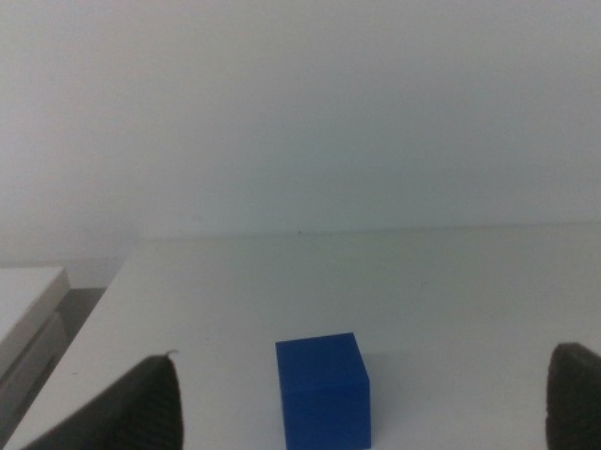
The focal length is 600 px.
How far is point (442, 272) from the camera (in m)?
0.553
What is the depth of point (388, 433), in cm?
36.9
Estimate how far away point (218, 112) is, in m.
0.576
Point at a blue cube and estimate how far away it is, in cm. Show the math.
Location: (325, 393)
Edges: (282, 401), (368, 391)
Apparent size = √((368 − 282)² + (401 − 391)²) = 87 px
Physical size ≈ 4.7 cm
Depth = focal length × physical size / apparent size = 600 × 4.7 / 87 = 32.4 cm
